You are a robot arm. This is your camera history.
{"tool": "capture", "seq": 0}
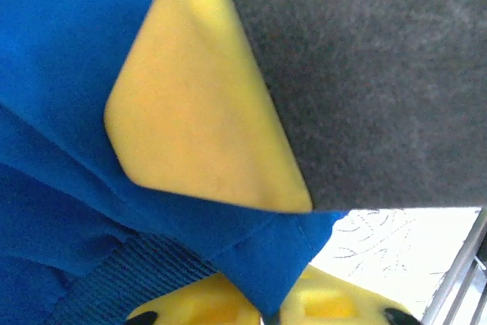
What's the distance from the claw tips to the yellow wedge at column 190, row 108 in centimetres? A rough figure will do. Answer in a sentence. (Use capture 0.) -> Distance is 7 centimeters.
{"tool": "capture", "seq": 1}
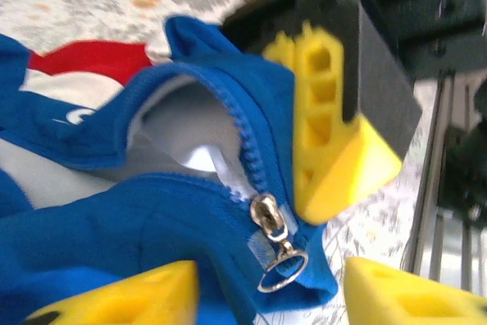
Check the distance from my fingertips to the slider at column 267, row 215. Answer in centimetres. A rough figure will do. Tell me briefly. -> About 2 centimeters straight-line.
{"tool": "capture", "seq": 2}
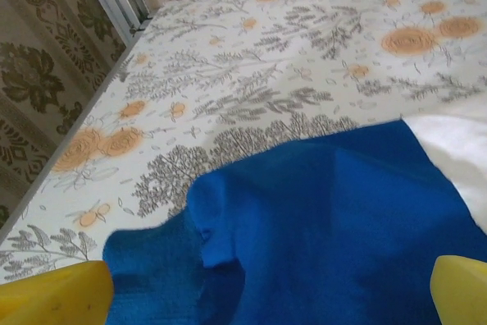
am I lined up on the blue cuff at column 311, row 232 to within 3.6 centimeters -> yes
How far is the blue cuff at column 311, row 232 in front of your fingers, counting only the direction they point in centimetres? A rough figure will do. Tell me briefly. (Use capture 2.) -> Estimated 4 centimeters.
